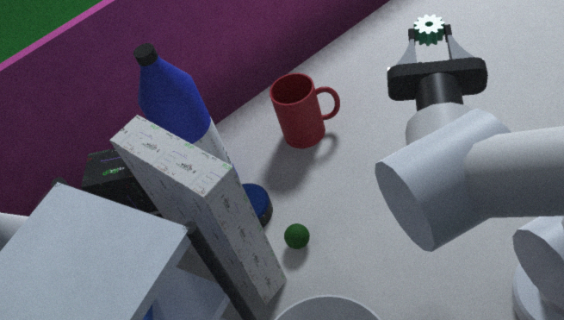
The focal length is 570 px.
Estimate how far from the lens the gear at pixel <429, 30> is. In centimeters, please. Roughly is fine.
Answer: 71 centimeters.
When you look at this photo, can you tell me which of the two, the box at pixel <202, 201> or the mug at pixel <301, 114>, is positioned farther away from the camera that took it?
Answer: The mug.
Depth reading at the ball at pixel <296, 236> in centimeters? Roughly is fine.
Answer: 86 centimeters.
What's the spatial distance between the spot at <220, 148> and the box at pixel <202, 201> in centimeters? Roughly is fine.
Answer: 29 centimeters.
